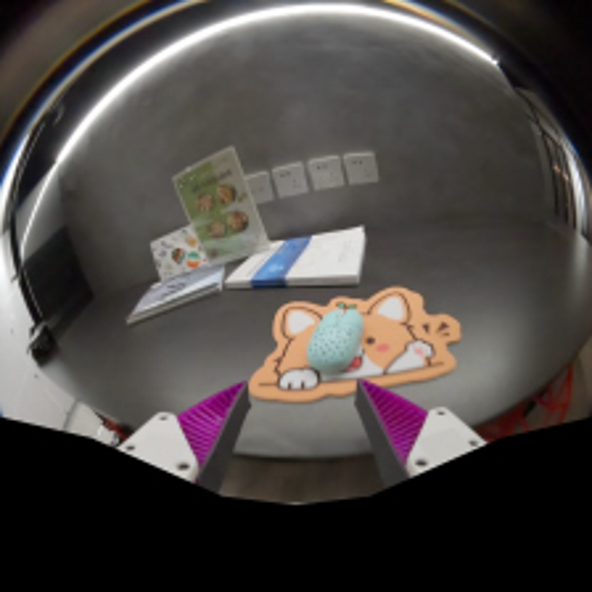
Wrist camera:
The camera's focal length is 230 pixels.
> Before the grasp: does the pale blue-green speckled mouse fit within a 10 cm grip aperture? Reply YES or NO.
YES
> How much distance separates the camera from the pale blue-green speckled mouse? Tell me briefly.
About 26.5 cm from the camera.
